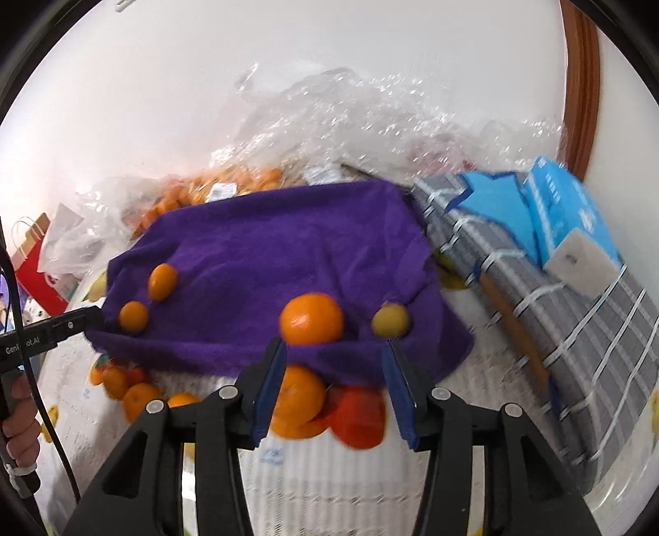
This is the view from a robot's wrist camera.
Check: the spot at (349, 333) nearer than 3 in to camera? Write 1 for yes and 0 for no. 0
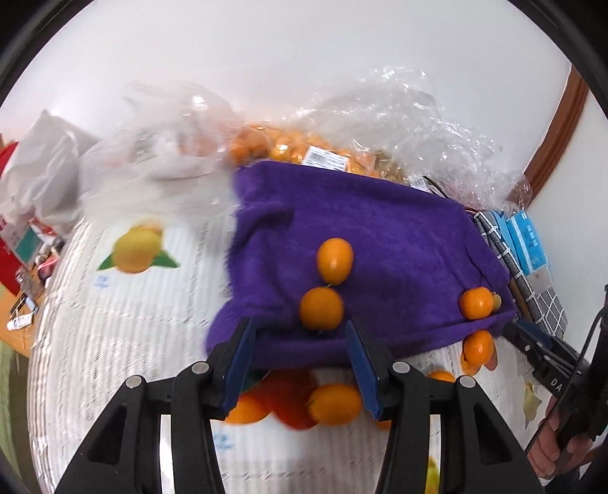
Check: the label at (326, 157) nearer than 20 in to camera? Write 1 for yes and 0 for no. 1
